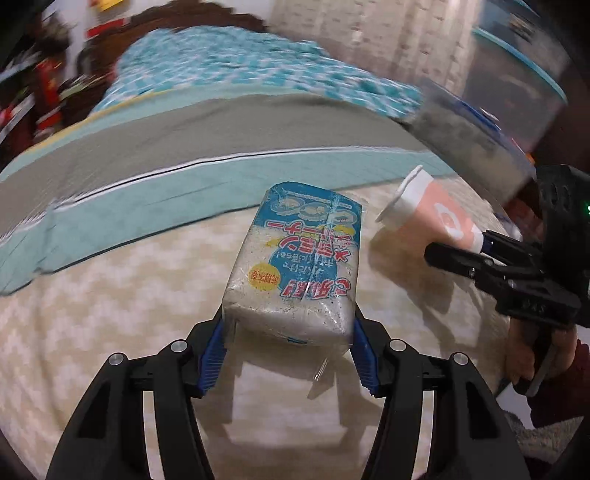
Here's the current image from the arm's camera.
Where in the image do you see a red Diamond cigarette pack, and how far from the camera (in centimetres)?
The camera can't see the red Diamond cigarette pack from here.
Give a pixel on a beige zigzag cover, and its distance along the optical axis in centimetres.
x=111, y=314, 11cm
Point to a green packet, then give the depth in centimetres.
I can't tell, because I don't see any green packet.
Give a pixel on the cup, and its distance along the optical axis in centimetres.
x=431, y=211, 14cm
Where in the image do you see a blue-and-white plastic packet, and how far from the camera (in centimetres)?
x=299, y=266, 11cm
